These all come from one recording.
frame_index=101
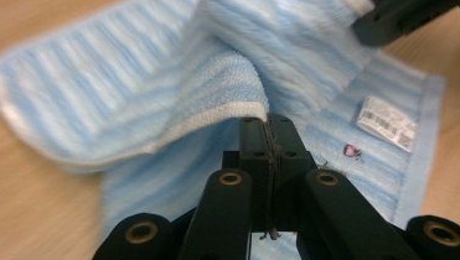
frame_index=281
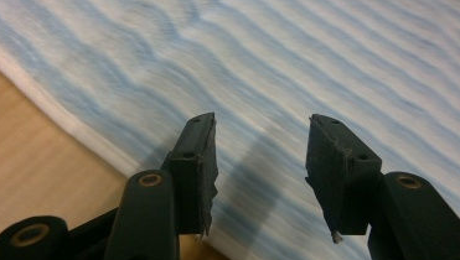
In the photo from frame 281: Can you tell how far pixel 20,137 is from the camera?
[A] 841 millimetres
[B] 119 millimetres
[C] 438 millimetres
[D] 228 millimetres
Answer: B
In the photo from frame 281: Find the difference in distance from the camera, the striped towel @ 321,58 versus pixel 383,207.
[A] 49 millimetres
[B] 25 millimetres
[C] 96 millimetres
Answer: C
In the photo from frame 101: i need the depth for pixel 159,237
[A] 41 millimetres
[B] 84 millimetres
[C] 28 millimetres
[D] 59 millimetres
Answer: D
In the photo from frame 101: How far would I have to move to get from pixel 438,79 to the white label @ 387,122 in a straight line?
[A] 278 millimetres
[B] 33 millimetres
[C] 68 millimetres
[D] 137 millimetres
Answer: C
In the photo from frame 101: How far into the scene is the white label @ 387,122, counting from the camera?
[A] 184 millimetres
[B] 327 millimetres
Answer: A
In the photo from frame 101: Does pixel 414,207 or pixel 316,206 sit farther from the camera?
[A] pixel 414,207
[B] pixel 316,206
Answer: A
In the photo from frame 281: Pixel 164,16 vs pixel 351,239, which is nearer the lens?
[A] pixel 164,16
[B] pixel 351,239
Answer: B
